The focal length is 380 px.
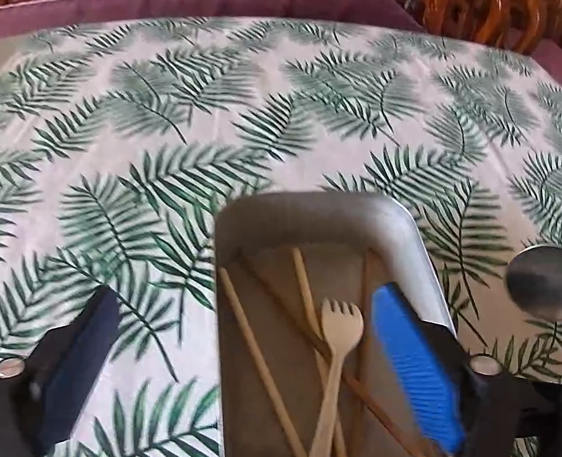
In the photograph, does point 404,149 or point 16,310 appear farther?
point 404,149

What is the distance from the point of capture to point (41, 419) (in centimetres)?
6.3

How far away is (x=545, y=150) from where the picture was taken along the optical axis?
15.81 inches

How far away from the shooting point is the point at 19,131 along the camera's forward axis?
316 millimetres

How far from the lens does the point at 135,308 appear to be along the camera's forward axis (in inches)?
8.90

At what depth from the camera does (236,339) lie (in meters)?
0.220

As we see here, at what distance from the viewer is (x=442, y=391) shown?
81 millimetres

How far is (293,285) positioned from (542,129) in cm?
43.9

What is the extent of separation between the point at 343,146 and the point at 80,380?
31.0 centimetres

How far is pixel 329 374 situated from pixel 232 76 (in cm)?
33.7

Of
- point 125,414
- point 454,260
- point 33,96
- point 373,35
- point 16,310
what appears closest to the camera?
point 125,414

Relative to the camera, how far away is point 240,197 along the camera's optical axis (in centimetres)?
22.0

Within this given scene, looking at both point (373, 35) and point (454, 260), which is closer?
point (454, 260)

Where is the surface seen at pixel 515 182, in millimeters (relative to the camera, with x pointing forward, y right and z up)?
(350, 250, 42)

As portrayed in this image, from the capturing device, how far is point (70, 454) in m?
0.161

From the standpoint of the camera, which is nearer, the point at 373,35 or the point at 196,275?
the point at 196,275

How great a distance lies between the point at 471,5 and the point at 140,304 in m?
0.918

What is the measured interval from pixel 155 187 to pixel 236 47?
266 millimetres

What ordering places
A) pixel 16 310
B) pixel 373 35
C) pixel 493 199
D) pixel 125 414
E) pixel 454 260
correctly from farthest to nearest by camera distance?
pixel 373 35 > pixel 493 199 > pixel 454 260 > pixel 16 310 > pixel 125 414

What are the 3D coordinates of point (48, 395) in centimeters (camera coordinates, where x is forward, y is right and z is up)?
(6.7, -5.0, -3.9)

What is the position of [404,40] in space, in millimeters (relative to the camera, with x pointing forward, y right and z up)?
(549, 208, 300)

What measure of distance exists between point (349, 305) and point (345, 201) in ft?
0.216

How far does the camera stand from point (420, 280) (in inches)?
8.47
